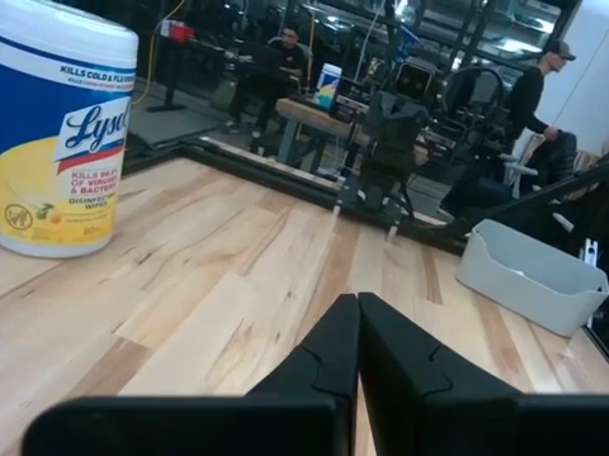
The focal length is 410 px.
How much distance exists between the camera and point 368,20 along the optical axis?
11.887ft

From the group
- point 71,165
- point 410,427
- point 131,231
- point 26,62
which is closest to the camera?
point 410,427

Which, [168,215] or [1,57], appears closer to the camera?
[1,57]

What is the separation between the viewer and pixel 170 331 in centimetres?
35.3

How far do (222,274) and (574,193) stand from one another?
619 millimetres

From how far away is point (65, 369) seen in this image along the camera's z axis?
28.9 centimetres

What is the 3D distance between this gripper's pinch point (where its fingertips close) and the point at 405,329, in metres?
0.029

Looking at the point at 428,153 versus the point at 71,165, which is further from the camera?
the point at 428,153

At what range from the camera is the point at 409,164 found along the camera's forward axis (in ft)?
2.278

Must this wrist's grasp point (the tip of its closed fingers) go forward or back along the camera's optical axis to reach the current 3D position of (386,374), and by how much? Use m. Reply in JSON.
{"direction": "back", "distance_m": 0.035}

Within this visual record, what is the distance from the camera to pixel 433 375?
62 mm

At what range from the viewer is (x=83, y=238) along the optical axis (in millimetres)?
399

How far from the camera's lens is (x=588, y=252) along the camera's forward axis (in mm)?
678

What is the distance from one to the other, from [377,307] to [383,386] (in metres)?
0.021

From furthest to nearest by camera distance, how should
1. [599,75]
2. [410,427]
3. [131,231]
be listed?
[599,75]
[131,231]
[410,427]

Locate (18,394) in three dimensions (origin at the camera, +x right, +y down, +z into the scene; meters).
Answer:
(-0.180, 0.105, 0.263)

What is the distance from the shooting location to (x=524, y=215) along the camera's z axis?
2.352 feet

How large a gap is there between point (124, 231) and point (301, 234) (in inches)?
9.69

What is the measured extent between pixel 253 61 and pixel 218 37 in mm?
493

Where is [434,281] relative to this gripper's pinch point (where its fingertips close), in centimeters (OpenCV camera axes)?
(18.1, 6.1, 49.9)

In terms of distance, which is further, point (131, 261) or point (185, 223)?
point (185, 223)

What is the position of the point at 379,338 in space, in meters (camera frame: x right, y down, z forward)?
(0.015, 0.021, 0.079)

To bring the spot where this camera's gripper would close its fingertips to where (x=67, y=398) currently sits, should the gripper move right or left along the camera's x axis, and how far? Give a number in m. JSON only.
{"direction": "left", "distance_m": 0.169}

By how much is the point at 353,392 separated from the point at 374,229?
2.259 feet

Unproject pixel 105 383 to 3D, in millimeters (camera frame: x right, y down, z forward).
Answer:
(-138, 108, 288)

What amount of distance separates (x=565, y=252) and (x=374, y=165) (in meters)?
0.345

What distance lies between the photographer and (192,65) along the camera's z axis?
4.329 m
